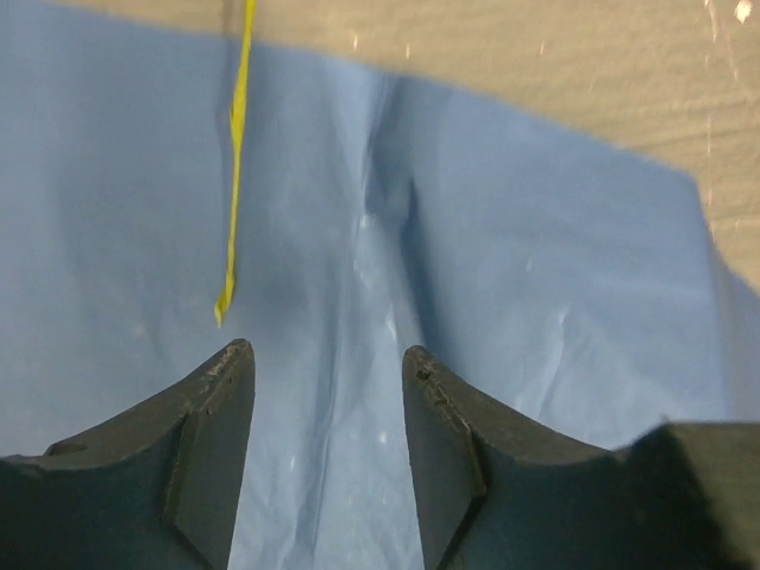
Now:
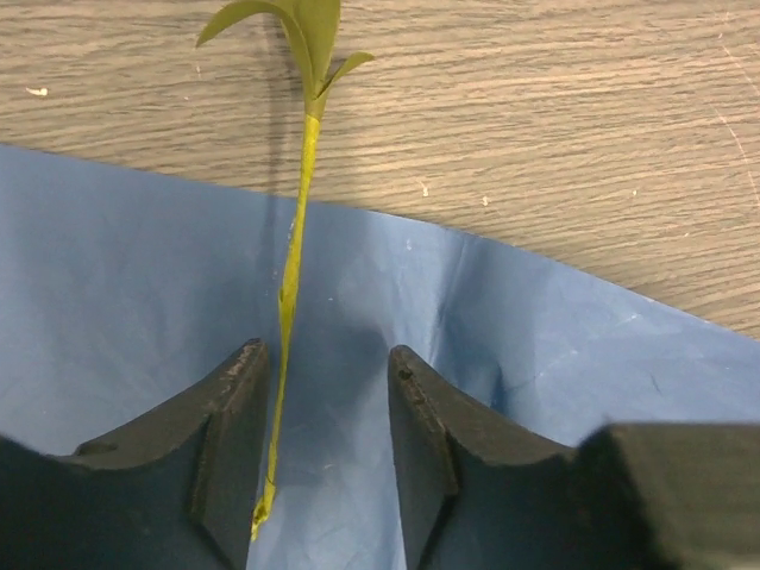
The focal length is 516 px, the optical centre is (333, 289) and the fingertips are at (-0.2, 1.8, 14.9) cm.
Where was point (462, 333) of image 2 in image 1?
[385, 155]
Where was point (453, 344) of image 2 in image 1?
[379, 168]
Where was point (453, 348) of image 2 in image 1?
[379, 171]
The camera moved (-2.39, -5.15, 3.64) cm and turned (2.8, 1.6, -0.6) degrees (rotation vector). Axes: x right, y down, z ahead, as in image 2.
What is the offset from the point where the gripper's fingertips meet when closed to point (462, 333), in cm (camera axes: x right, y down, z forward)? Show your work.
Same point in image 1: (385, 155)
Lens distortion: small
Without the rotation = (385, 155) rotated by (-2.8, -1.6, 0.6) degrees = (371, 182)
Disparity in y = 182 - 333 = -151 px
Pixels from centre = 182 - 289 = -107 px
Depth = (focal length × move down - pixels from centre × move ahead) / disparity = (516 × (-5.15) - (-107) × 3.64) / (-151) = (-2657.4 - (-389.48)) / (-151) = -2267.92 / (-151) = 15.0 cm
Right of the camera = (x - centre x) × depth / focal length = (462 - 333) × 15.0 / 516 = 3.8 cm
Down from the camera = (y - centre y) × depth / focal length = (333 - 289) × 15.0 / 516 = 1.3 cm
Offset = (right, down, depth) - fingertips = (3.8, 1.3, 15.0) - (-0.2, 1.8, 14.9) = (4.0, -0.5, 0.1) cm
Between the fingers? maybe
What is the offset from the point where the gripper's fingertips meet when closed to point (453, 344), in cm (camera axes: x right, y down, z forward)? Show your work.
Same point in image 1: (379, 168)
Lens distortion: small
Without the rotation = (379, 168) rotated by (-2.8, -1.6, 0.6) degrees = (365, 195)
Disparity in y = 195 - 344 = -149 px
Pixels from centre = 195 - 289 = -94 px
Depth = (focal length × move down - pixels from centre × move ahead) / disparity = (516 × (-5.15) - (-94) × 3.64) / (-149) = (-2657.4 - (-342.16)) / (-149) = -2315.24 / (-149) = 15.5 cm
Right of the camera = (x - centre x) × depth / focal length = (453 - 333) × 15.5 / 516 = 3.6 cm
Down from the camera = (y - centre y) × depth / focal length = (344 - 289) × 15.5 / 516 = 1.7 cm
Offset = (right, down, depth) - fingertips = (3.6, 1.7, 15.5) - (-0.2, 1.8, 14.9) = (3.8, -0.1, 0.6) cm
Between the fingers? maybe
